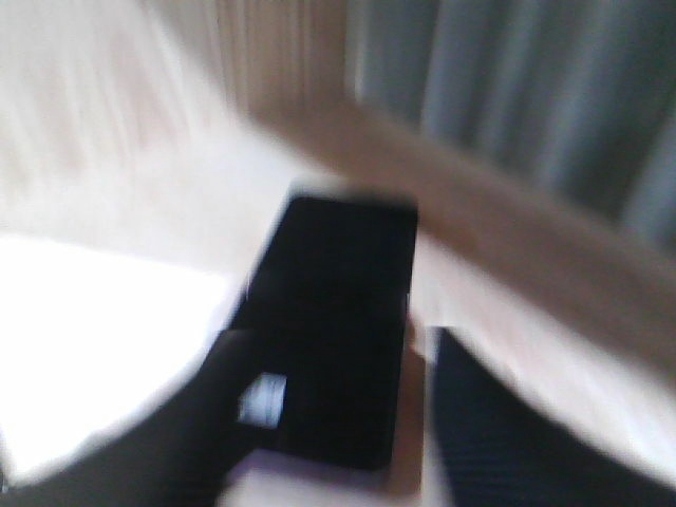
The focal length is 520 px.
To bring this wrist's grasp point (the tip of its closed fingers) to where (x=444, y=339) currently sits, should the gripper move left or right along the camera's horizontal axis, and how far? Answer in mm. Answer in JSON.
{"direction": "right", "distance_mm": 22}

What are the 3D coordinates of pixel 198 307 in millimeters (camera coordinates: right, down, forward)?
(-68, 35, 253)

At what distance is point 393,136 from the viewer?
0.40 metres

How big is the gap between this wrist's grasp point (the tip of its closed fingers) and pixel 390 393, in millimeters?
99

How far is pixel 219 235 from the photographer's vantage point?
29.7 centimetres

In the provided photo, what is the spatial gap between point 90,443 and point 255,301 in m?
0.09

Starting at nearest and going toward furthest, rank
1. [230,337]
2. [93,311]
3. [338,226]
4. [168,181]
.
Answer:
[230,337], [93,311], [338,226], [168,181]

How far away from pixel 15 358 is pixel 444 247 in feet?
0.71

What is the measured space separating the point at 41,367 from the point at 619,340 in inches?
10.15

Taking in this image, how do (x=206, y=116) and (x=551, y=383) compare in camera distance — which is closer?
(x=551, y=383)

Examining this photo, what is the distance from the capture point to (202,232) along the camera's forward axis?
29.8 cm

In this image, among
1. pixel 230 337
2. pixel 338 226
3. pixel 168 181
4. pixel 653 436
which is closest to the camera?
pixel 230 337

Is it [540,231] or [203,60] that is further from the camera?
[203,60]

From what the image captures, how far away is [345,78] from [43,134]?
24.5cm

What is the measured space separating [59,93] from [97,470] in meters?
0.28

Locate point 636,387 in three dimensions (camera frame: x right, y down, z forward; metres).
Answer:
(0.127, 0.065, 0.223)

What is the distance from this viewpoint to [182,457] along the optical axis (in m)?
0.07

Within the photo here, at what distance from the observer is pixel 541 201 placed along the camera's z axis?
1.110ft

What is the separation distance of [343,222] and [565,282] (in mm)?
123

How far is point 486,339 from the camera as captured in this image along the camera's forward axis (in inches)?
9.50

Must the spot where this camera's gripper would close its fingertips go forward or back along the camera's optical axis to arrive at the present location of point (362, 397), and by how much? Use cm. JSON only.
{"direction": "forward", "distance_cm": 8.8}

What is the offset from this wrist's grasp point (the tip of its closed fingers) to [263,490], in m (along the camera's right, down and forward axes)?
(-0.026, 0.061, 0.066)

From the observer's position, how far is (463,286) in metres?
0.27

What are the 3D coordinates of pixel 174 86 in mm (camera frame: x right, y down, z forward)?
(-106, -98, 341)

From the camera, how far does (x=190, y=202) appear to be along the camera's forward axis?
320 millimetres

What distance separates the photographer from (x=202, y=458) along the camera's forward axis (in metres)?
0.07
